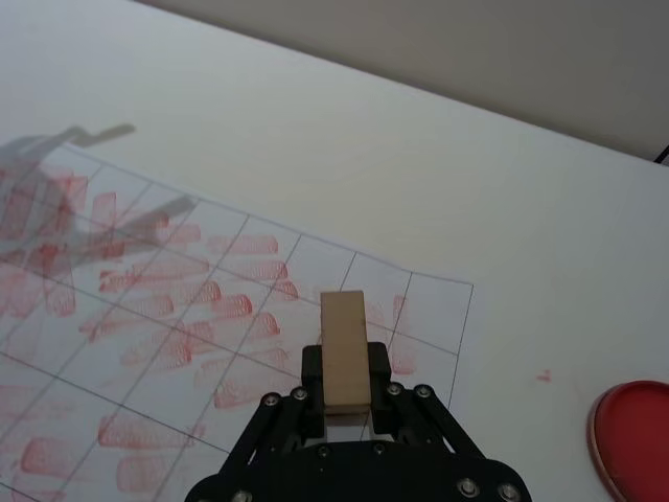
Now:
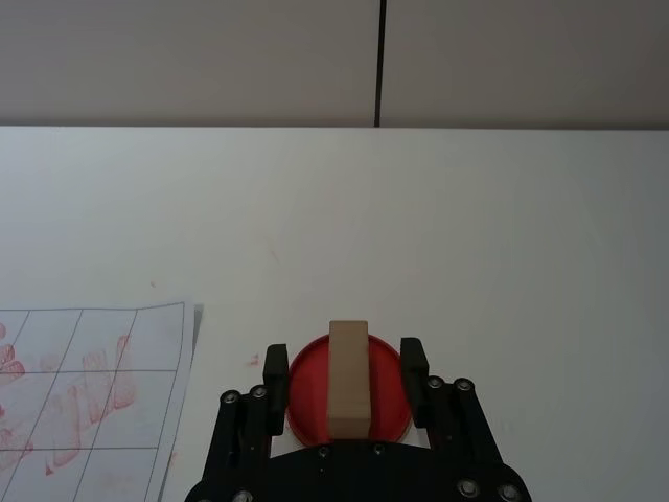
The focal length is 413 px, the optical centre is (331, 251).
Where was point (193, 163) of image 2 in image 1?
[466, 139]
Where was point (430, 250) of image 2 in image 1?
out of view
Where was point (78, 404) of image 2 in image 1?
hidden
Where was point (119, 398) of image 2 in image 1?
[398, 363]
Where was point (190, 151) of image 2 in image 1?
[462, 124]
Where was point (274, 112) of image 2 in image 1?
[555, 113]
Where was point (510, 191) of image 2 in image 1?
out of view
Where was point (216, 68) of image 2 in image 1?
[526, 48]
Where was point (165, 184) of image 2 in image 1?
[437, 150]
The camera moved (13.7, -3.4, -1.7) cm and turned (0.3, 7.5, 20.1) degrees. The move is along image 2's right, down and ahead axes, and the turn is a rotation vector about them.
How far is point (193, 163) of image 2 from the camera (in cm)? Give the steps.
Same point in image 1: (466, 139)
Lens distortion: small
With the camera's turn undone = (466, 139) rotated by (-0.3, -7.5, -20.1) degrees = (365, 115)
Parallax in x = 365 - 193 = 172 px
Pixels from centre = 365 - 331 = 34 px
Depth = (focal length × move right - pixels from centre × move ahead) / parallax = (413 × 13.7 - 34 × (-1.7)) / 172 = (5658.1 - (-57.8)) / 172 = 5715.9 / 172 = 33.2 cm
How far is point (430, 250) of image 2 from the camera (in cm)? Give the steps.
Same point in image 1: out of view, so can't triangulate
Depth by eye ≈ 27.6 cm
